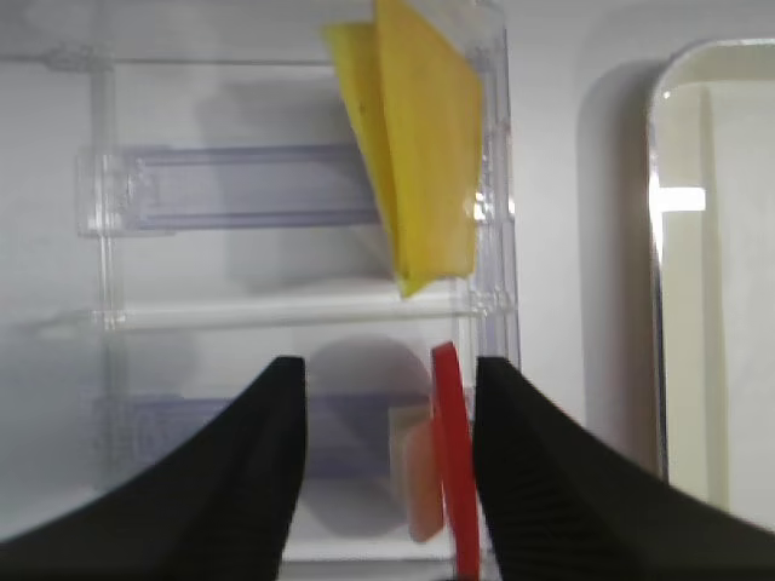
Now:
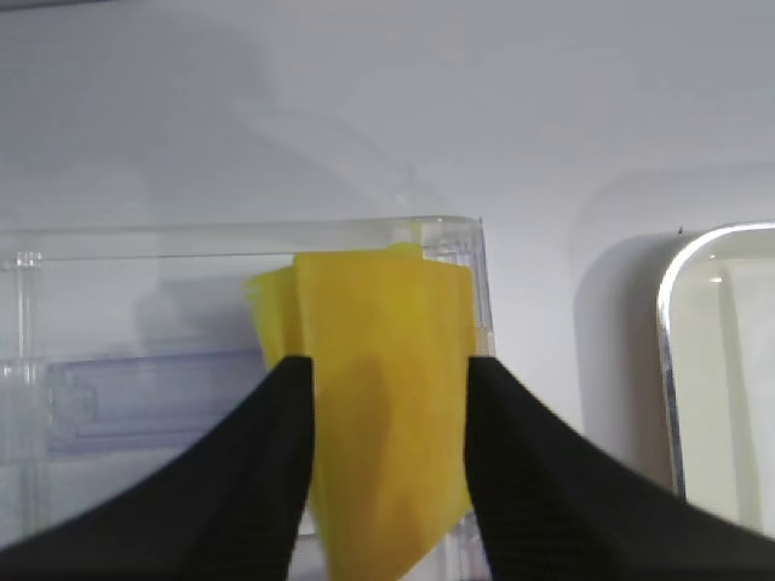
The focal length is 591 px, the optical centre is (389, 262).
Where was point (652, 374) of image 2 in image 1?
[638, 178]
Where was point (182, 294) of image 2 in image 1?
[239, 98]
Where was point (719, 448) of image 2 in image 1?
[688, 239]
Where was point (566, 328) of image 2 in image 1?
[570, 138]
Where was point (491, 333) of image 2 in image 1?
[509, 140]
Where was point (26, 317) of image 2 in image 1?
[99, 112]
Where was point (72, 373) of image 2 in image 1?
[141, 162]
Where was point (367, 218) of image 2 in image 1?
hidden
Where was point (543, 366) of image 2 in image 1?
[548, 169]
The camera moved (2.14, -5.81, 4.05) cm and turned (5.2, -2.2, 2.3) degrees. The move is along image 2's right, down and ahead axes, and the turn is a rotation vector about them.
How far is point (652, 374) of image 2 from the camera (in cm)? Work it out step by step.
In image 1: (638, 178)
Lens distortion: small
With the camera's turn undone = (638, 178) rotated by (-5.2, 2.2, -2.3) degrees = (660, 221)
Disparity in y = 221 - 374 = -153 px
Pixels from centre = 221 - 262 = -41 px
Depth = (focal length × move down - pixels from centre × move ahead) / disparity = (591 × (-5.81) - (-41) × 4.05) / (-153) = (-3433.71 - (-166.05)) / (-153) = -3267.66 / (-153) = 21.4 cm
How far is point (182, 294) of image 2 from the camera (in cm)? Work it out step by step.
In image 1: (239, 98)
Lens distortion: small
With the camera's turn undone = (239, 98) rotated by (-5.2, 2.2, -2.3) degrees = (260, 161)
Disparity in y = 161 - 294 = -133 px
Pixels from centre = 161 - 262 = -101 px
Depth = (focal length × move down - pixels from centre × move ahead) / disparity = (591 × (-5.81) - (-101) × 4.05) / (-133) = (-3433.71 - (-409.05)) / (-133) = -3024.66 / (-133) = 22.7 cm
